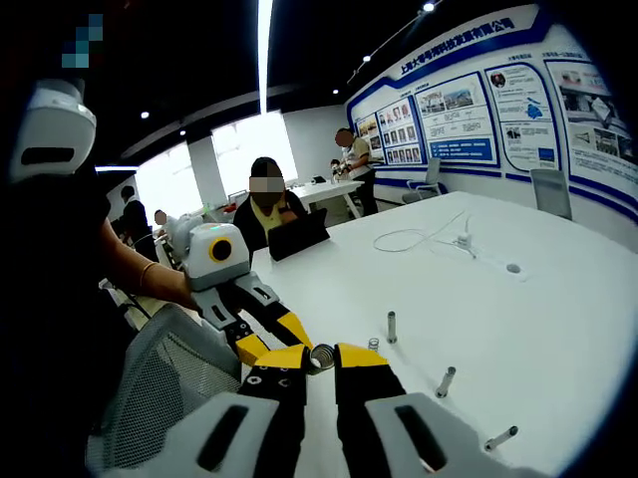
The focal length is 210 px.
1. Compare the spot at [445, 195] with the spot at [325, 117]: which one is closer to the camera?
the spot at [445, 195]
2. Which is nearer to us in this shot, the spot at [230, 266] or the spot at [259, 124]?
the spot at [230, 266]
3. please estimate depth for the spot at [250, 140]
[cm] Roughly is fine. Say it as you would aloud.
four hundred eight centimetres
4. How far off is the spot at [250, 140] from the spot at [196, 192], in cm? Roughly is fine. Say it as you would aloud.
one hundred seventy-two centimetres
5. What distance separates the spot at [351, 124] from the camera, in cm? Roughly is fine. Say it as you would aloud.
four hundred thirty-one centimetres
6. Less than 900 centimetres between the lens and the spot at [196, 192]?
yep
